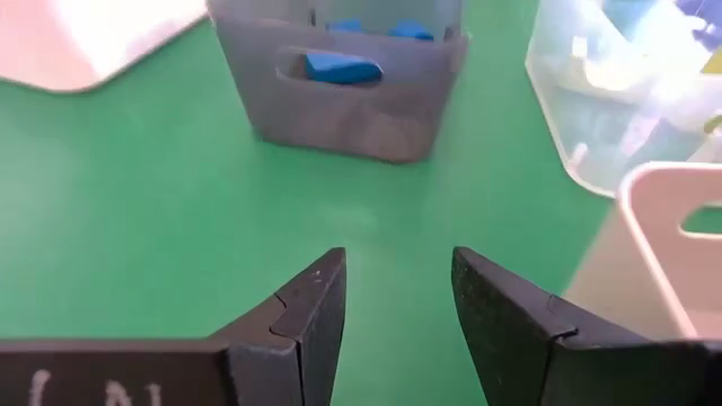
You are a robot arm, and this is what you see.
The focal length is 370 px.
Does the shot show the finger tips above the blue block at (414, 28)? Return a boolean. False
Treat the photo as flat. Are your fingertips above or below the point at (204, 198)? Below
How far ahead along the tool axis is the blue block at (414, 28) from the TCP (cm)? 25.5
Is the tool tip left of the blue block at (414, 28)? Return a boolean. True
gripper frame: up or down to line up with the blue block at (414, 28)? up
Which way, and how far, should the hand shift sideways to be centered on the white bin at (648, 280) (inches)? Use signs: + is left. -2.5
